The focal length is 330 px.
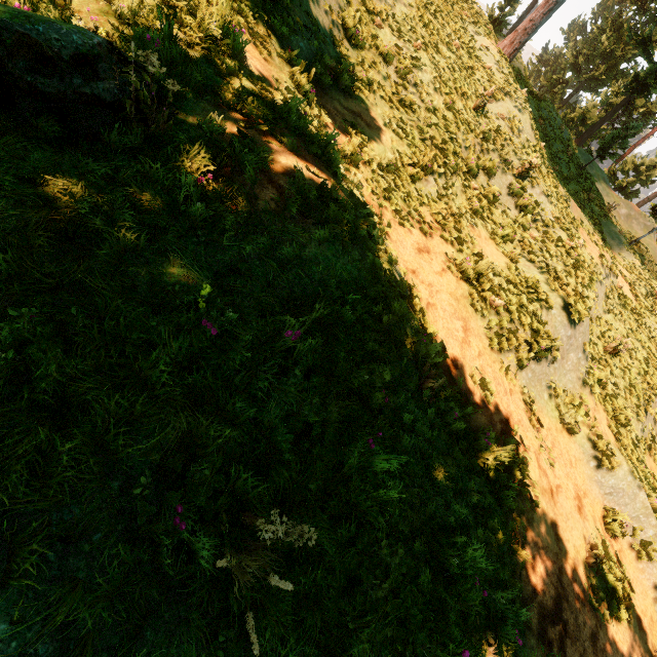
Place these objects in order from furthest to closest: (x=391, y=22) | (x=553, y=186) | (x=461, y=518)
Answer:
(x=553, y=186) → (x=391, y=22) → (x=461, y=518)

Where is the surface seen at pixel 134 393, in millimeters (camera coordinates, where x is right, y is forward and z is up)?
(-1245, 2113, -419)

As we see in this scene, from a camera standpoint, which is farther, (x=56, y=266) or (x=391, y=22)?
(x=391, y=22)

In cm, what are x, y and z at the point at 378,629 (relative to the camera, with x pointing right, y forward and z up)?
(36, 238, -218)

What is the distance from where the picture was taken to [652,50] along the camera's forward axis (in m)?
26.4

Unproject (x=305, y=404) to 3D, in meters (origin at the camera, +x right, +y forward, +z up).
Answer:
(-0.19, 2.66, -0.62)

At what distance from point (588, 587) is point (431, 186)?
9644mm

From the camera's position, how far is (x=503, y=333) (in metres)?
8.09

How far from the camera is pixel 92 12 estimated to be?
3957 mm

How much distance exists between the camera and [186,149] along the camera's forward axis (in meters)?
2.92

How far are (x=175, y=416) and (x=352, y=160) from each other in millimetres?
6586

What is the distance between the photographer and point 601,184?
30125mm

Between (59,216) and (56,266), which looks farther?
(59,216)

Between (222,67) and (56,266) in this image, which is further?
(222,67)

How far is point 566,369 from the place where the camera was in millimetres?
9539

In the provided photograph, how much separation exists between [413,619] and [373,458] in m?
1.29

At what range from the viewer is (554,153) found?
21.0 meters

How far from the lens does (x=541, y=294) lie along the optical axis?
914 cm

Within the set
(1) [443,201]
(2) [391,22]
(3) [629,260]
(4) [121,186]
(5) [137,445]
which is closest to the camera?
(5) [137,445]

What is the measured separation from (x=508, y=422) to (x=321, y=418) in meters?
5.61

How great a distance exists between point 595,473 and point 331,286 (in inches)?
377

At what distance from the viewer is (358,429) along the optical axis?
3000mm

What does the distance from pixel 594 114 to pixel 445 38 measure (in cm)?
3901
